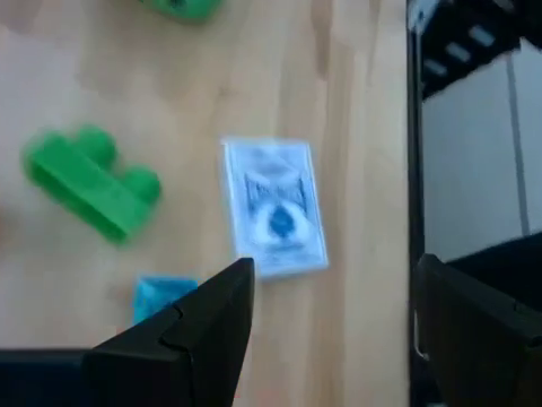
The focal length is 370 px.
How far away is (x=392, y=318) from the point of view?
0.950 feet

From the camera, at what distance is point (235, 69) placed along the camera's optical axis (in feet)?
0.916

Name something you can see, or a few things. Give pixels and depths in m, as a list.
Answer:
- blue-backed card box (273,208): 0.246 m
- blue block (162,296): 0.201 m
- green block (94,180): 0.191 m

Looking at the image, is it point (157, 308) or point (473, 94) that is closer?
point (157, 308)

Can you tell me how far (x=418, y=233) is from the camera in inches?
12.69

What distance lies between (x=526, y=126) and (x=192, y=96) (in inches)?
89.16

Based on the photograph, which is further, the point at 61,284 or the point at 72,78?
the point at 72,78

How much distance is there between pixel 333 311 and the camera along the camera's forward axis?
0.268m

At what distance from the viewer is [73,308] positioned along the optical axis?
20.1 centimetres

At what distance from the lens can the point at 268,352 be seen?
240 millimetres

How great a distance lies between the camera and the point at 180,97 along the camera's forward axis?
255mm

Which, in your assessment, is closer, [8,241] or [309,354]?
[8,241]

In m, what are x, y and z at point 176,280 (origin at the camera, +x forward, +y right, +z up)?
(0.205, -0.051, -0.042)

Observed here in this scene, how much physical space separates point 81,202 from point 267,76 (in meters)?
0.168

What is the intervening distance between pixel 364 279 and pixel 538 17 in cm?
47.7

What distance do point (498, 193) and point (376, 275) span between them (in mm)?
1703

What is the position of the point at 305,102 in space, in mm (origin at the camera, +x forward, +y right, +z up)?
(302, 29, 83)

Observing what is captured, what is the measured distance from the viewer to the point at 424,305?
9.1cm
